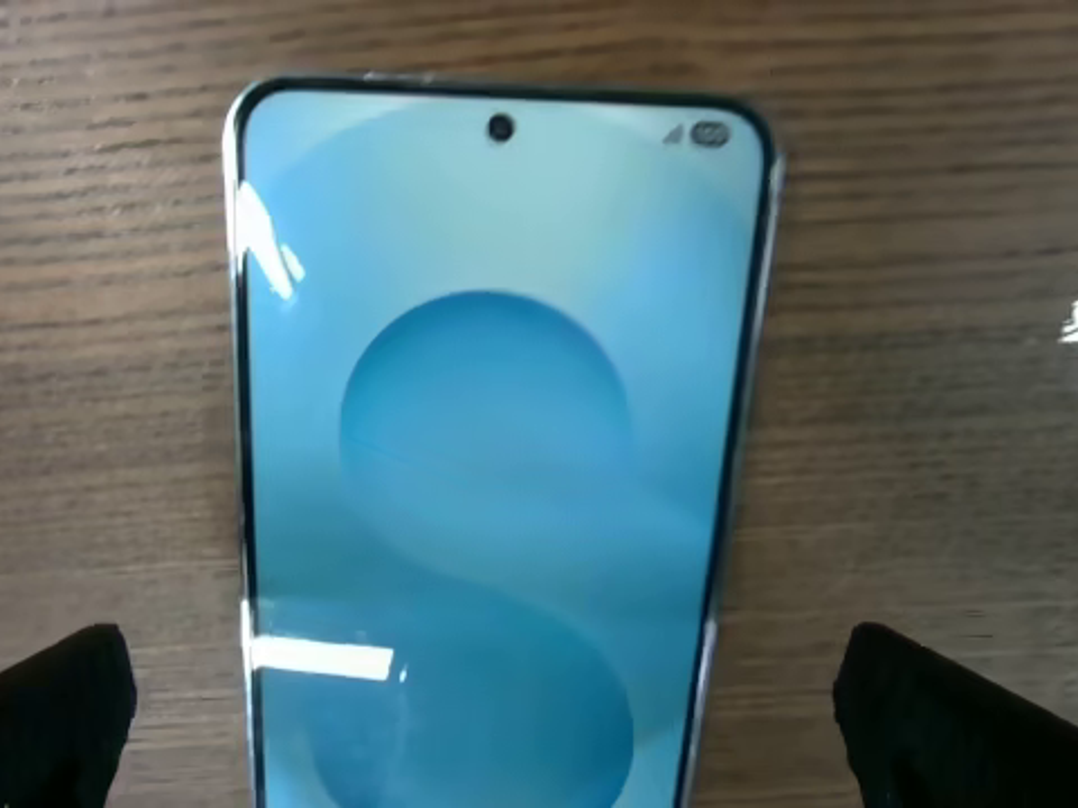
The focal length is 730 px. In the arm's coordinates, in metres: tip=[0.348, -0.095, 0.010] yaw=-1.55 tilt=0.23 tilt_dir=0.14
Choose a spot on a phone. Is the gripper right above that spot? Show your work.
Phone: at (501, 427)
Going straight down, the gripper lands at: (487, 607)
Error right in the picture ≈ 0.002 m
Error up in the picture ≈ 0.029 m
Picture right, in the arm's axes = (cos(yaw), sin(yaw)) = (cos(-1.55), sin(-1.55)) = (0.021, -1.000)
Picture up, in the arm's axes = (-sin(yaw), cos(yaw)) = (1.000, 0.021)
Move = error right × picture right + error up × picture up = 0.002 × (0.021, -1.000) + 0.029 × (1.000, 0.021) = (0.029, -0.001) m
New position = tip + move = (0.348, -0.095) + (0.029, -0.001) = (0.377, -0.096) m
Length of the move = √(0.029² + (-0.001)²) = 0.029 m
Lined up (within 0.02 m)? 0.029 ≥ 0.02, so no
